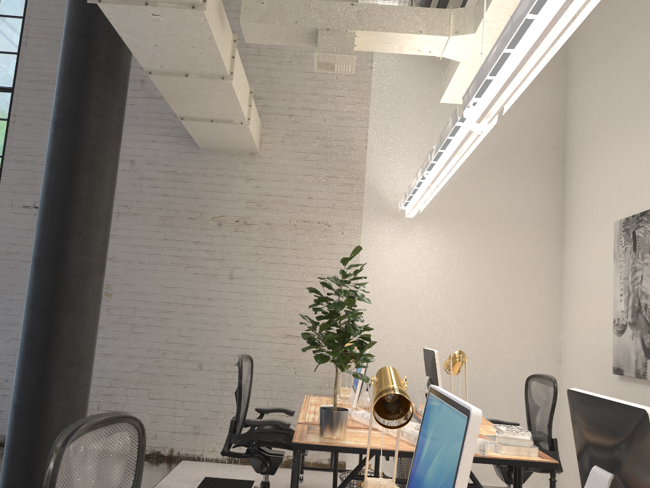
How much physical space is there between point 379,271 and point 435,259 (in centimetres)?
57

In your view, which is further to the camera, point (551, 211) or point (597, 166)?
point (551, 211)

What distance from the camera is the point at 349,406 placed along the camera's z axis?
431cm

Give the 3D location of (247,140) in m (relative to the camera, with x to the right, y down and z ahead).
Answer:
(-0.73, -1.05, 5.25)

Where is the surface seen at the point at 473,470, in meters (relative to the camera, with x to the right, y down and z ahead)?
(1.39, 2.03, 5.25)

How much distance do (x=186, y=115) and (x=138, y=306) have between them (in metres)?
1.93

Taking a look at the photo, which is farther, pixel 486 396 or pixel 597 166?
pixel 486 396

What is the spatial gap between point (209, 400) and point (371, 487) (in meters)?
3.67

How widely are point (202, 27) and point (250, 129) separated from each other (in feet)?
5.72

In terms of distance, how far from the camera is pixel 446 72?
4086 mm

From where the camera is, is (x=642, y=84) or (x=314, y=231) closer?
(x=642, y=84)

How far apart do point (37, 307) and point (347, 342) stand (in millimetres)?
2338

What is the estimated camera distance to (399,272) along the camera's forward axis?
18.0 ft

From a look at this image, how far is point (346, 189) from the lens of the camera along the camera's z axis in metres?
5.59

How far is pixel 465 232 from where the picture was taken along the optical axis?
5.54 metres

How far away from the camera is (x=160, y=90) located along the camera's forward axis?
423 cm

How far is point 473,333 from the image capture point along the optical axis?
5410mm

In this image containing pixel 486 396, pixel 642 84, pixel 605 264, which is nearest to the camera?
pixel 642 84

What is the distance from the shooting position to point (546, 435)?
4228 millimetres

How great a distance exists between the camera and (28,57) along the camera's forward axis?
5.77 metres

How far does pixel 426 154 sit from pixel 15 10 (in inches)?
187

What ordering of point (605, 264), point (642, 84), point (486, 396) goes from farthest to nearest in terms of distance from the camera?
1. point (486, 396)
2. point (605, 264)
3. point (642, 84)

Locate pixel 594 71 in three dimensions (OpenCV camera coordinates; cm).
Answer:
(244, -164, 511)
